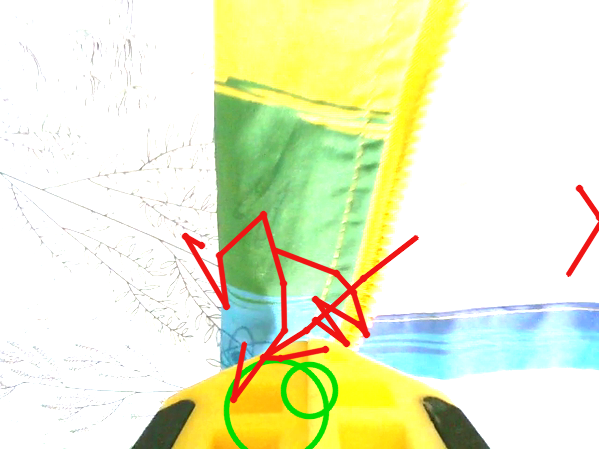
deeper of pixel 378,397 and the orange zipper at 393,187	the orange zipper at 393,187
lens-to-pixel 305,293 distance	0.100 m
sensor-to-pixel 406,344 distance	0.114 m
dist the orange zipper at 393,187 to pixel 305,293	0.038 m
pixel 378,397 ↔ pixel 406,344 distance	0.046 m
